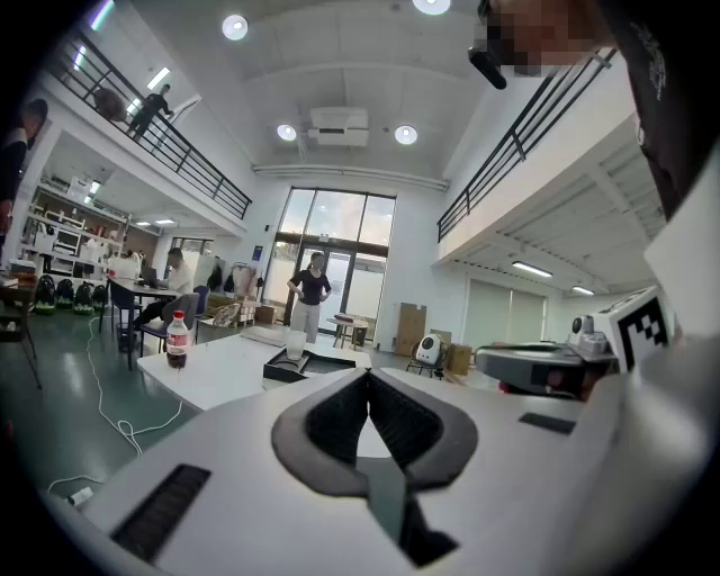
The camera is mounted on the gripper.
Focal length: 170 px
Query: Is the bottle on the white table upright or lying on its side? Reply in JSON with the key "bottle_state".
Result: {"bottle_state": "upright"}
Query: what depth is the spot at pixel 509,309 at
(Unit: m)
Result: 4.19
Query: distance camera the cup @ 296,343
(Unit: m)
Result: 0.61
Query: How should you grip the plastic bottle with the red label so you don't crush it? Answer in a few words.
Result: Gently, around its middle.
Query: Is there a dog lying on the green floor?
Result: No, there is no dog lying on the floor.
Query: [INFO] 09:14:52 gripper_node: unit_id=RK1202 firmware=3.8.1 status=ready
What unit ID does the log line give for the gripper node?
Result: The unit ID in the log line is RK1202.
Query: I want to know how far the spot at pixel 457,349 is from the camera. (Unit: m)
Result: 1.94
